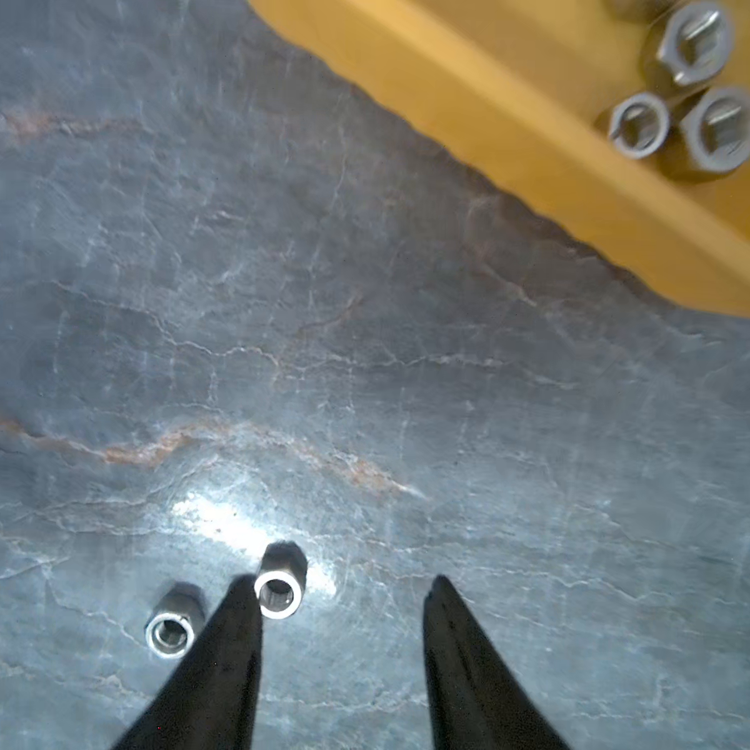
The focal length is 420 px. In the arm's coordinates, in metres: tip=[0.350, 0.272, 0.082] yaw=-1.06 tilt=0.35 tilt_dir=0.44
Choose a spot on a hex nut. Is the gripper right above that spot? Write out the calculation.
Hex nut: at (633, 123)
Where the gripper would land: (336, 488)
Offset right in the image ≈ 0.096 m
Offset up in the image ≈ 0.120 m
Image right, in the arm's axes = (cos(yaw), sin(yaw)) = (cos(-1.06), sin(-1.06)) = (0.489, -0.872)
Image up, in the arm's axes = (-sin(yaw), cos(yaw)) = (0.872, 0.489)
Move = offset right × image right + offset up × image up = 0.096 × (0.489, -0.872) + 0.120 × (0.872, 0.489) = (0.152, -0.025) m
New position = tip + move = (0.350, 0.272) + (0.152, -0.025) = (0.502, 0.247) m
Length of the move = √(0.152² + (-0.025)²) = 0.154 m
Lined up (within 0.02 m)? 0.154 ≥ 0.02, so no
